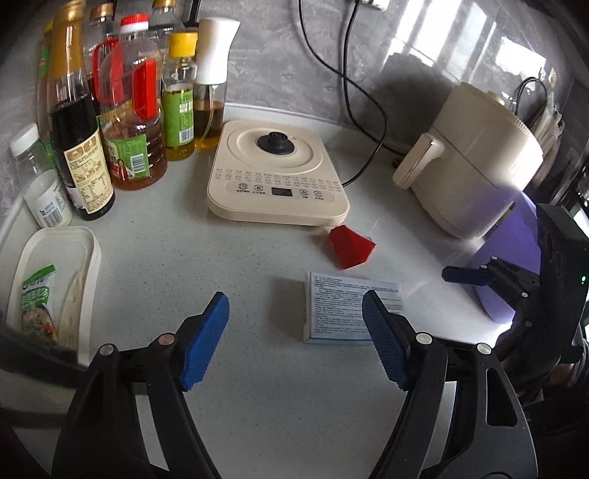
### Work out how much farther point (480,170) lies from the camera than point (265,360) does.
8.6 cm.

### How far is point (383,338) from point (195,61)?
34.8 cm.

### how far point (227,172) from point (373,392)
28.3 cm.

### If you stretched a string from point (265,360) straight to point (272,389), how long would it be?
2.6 cm.

